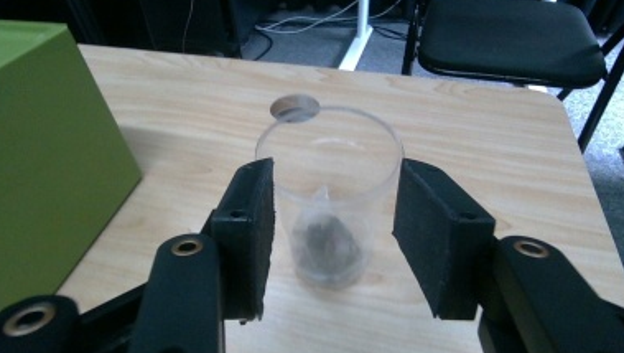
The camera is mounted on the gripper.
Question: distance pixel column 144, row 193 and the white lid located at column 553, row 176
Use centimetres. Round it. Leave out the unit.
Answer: Not in the image.

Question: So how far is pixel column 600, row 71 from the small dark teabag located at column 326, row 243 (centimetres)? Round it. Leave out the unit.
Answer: 83

